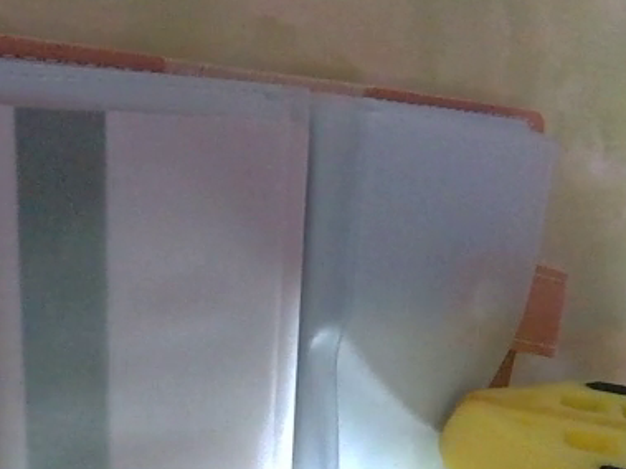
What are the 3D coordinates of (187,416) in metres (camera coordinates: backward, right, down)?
(-0.105, -0.021, 0.030)

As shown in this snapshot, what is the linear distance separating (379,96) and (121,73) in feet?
0.205

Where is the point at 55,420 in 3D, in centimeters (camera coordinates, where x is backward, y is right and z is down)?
(-9.2, -3.8, 2.8)

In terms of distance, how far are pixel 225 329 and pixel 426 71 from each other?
77mm

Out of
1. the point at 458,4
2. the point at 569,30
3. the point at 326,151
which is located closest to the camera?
the point at 326,151

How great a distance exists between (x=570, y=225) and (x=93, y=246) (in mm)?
143

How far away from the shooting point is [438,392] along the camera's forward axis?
0.474 ft

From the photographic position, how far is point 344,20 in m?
0.133

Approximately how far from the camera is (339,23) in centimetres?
13.2

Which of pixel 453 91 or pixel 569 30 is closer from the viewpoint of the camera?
pixel 453 91

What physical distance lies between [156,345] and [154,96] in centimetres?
3.8

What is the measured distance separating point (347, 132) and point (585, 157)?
100mm

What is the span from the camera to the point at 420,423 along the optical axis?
0.142 meters

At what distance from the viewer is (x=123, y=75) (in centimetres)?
9.5

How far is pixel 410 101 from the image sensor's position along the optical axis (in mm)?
147

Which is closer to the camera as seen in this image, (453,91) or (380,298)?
(380,298)

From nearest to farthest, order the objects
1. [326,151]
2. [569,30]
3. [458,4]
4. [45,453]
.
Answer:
[45,453] → [326,151] → [458,4] → [569,30]

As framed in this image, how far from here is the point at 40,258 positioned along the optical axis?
8.8 centimetres

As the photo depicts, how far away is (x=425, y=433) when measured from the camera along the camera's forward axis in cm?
14.4

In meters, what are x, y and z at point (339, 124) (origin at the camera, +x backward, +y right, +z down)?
(-0.118, 0.005, -0.019)

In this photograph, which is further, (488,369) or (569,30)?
(569,30)

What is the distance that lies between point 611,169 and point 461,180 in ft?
0.279

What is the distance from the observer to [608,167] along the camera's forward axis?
197 mm
